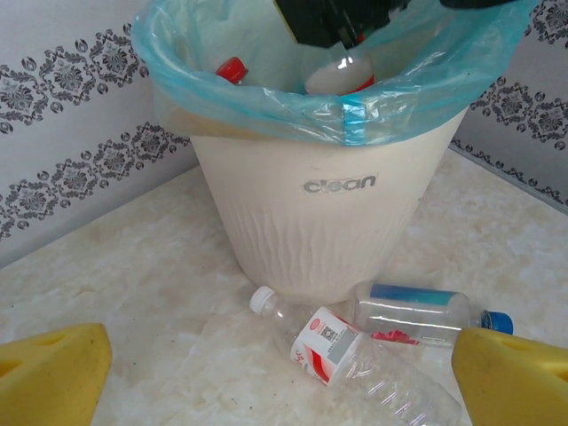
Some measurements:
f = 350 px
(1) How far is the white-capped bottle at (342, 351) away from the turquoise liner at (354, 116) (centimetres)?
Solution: 23.7
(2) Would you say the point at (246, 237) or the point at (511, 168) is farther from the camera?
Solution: point at (511, 168)
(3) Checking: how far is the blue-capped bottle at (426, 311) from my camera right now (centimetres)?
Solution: 36.4
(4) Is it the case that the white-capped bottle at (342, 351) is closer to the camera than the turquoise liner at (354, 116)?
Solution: No.
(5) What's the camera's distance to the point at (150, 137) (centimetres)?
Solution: 53.4
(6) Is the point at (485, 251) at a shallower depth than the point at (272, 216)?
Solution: No.
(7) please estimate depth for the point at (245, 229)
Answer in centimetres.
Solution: 33.2
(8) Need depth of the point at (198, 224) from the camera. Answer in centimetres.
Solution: 52.1
